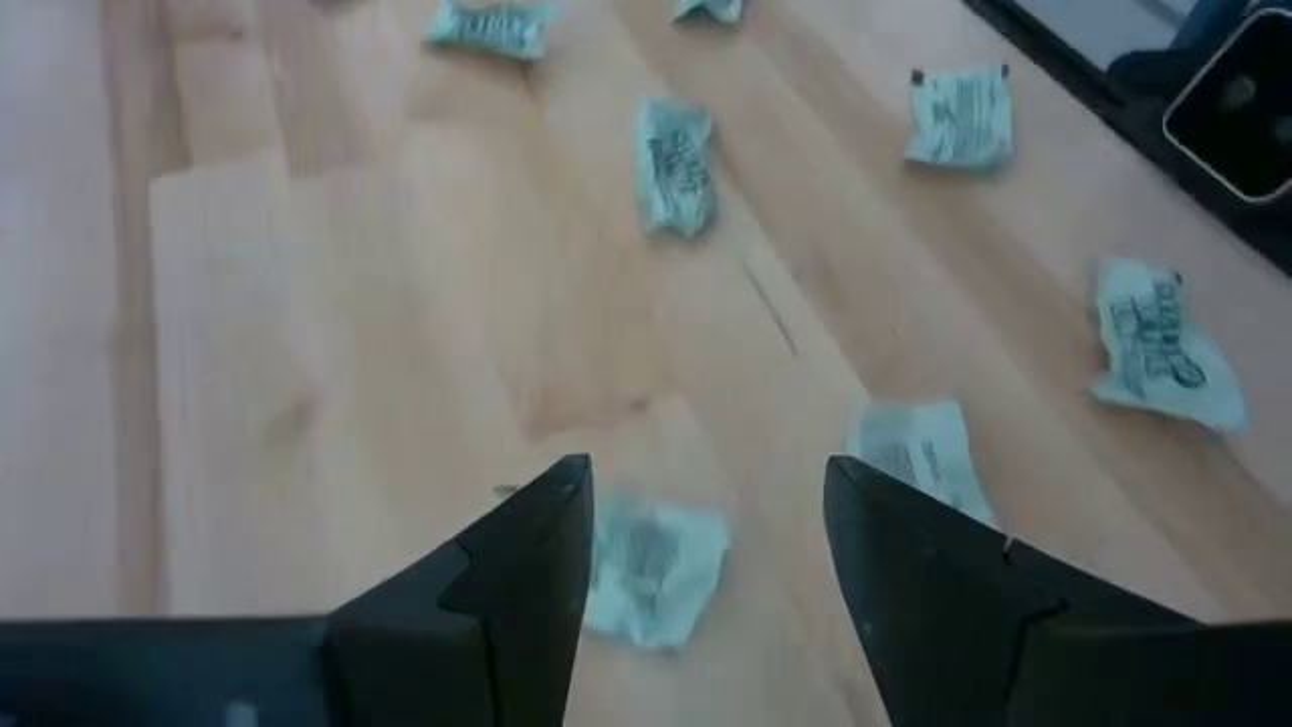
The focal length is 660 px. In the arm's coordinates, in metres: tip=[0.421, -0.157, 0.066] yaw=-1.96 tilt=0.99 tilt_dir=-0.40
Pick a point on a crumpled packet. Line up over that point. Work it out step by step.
Crumpled packet: pixel (651, 570)
Going straight down, the gripper lands at: (695, 575)
Error right in the picture ≈ -0.010 m
Error up in the picture ≈ 0.000 m
Picture right, in the arm's axes = (cos(yaw), sin(yaw)) = (cos(-1.96), sin(-1.96)) = (-0.379, -0.925)
Picture up, in the arm's axes = (-sin(yaw), cos(yaw)) = (0.925, -0.379)
Move = error right × picture right + error up × picture up = -0.010 × (-0.379, -0.925) + 0.000 × (0.925, -0.379) = (0.004, 0.009) m
New position = tip + move = (0.421, -0.157) + (0.004, 0.009) = (0.425, -0.148) m
Distance to move = √(0.004² + 0.009²) = 0.010 m
Already lined up (within 0.02 m)? 0.010 < 0.02, so yes
